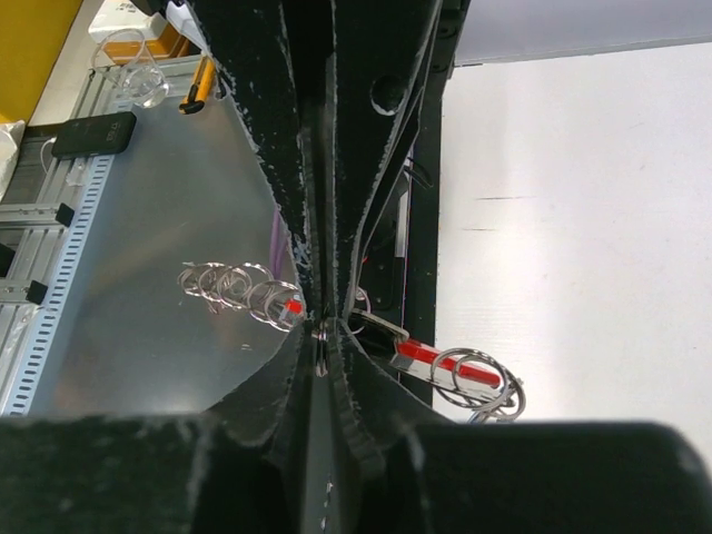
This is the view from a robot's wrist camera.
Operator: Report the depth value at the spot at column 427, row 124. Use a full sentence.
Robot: Relative to the camera, the spot at column 427, row 124 sits at a depth of 63.4 cm.
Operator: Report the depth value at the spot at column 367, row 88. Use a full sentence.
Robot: Relative to the camera, the spot at column 367, row 88 sits at a depth of 10.6 cm.
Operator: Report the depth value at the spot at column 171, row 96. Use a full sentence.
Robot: Relative to the camera, the spot at column 171, row 96 sits at a depth of 75.5 cm.
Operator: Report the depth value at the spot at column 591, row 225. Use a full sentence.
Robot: Relative to the camera, the spot at column 591, row 225 sits at a depth of 53.5 cm.
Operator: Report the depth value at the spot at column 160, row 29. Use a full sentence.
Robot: Relative to the camera, the spot at column 160, row 29 sits at a depth of 106.5 cm.
